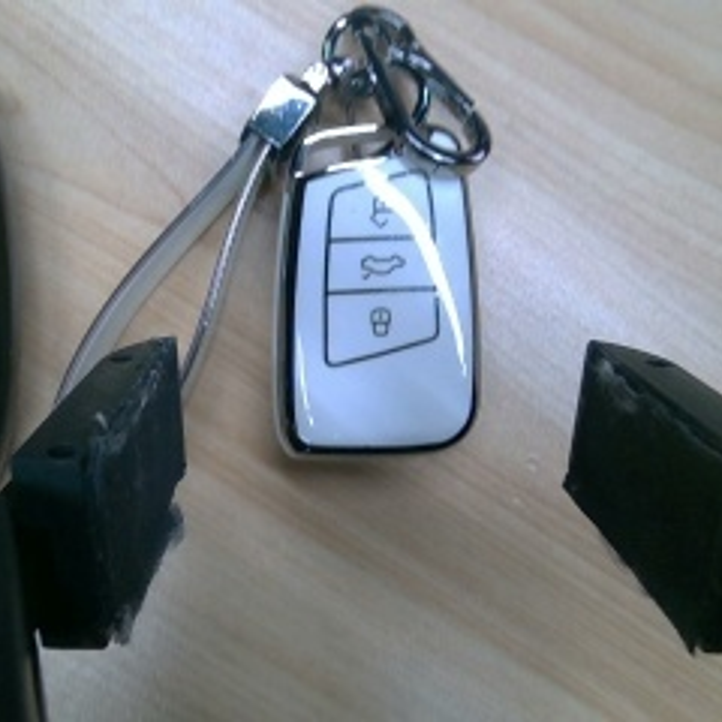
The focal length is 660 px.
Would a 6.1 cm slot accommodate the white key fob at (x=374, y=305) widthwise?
yes
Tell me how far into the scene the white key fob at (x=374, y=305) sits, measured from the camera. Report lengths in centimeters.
roughly 12.6 cm
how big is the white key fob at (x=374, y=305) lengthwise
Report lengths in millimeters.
roughly 57 mm
